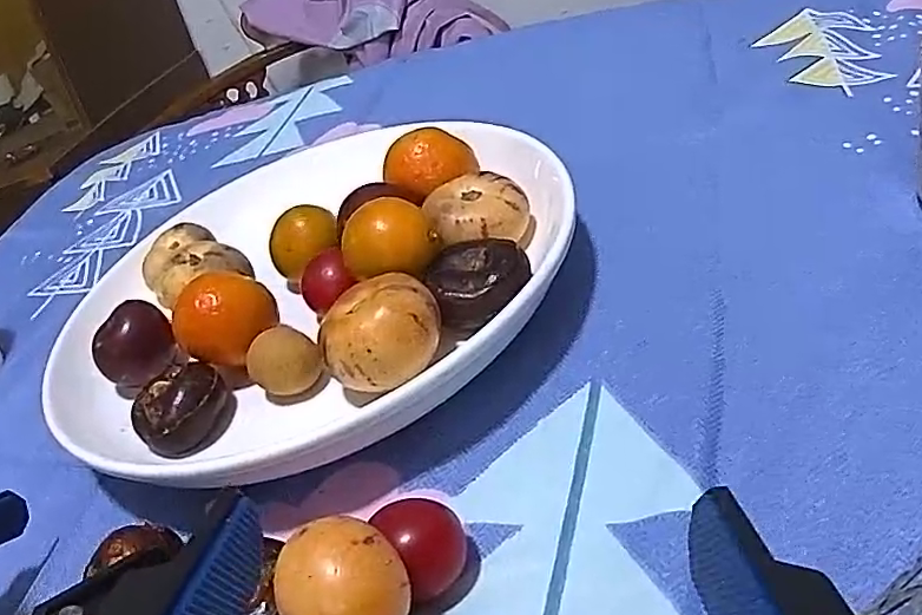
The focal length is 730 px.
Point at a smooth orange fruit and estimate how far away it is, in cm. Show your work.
Pixel: (222, 308)
Endpoints: (191, 356), (251, 278)
Span in the image = √((251 − 191)² + (356 − 278)²) = 98 px
Actual span ≈ 4.0 cm
Depth = focal length × actual span ÷ span in the image = 730 × 4.0 ÷ 98 = 29.8 cm
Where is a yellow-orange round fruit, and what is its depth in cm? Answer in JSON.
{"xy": [340, 586], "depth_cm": 16.4}
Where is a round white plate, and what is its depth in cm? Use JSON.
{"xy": [84, 388], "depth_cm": 30.1}
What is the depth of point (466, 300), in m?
0.27
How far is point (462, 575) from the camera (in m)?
0.21
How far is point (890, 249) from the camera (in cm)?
26.8
